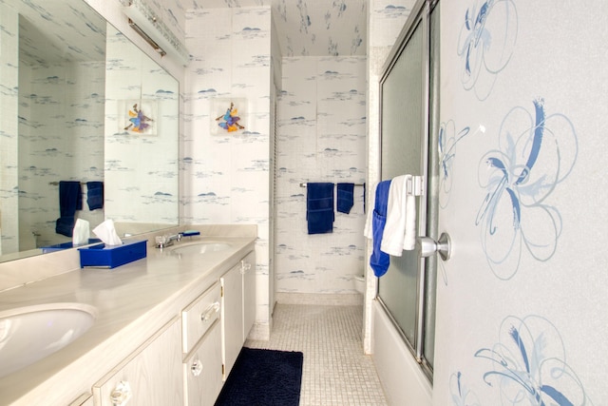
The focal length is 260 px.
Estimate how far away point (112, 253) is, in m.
1.033
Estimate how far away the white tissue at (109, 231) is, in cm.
111.5
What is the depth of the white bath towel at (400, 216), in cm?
107.2
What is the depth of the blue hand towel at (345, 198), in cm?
267.6
